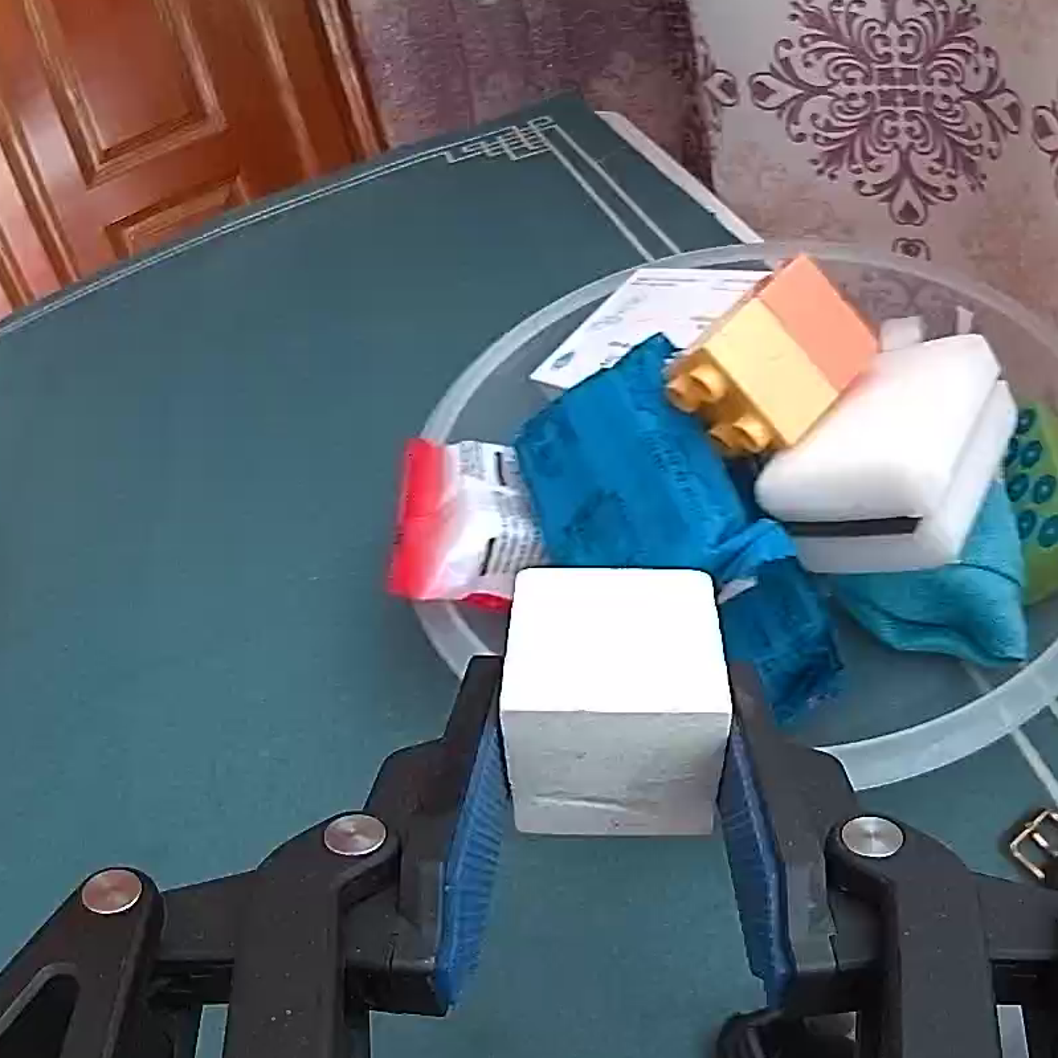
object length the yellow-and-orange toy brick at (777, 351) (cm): 4.8
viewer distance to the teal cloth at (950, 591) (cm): 18.9
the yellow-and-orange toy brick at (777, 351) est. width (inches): 1.3
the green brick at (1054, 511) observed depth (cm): 20.3
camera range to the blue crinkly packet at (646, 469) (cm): 19.2
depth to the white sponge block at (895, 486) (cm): 16.8
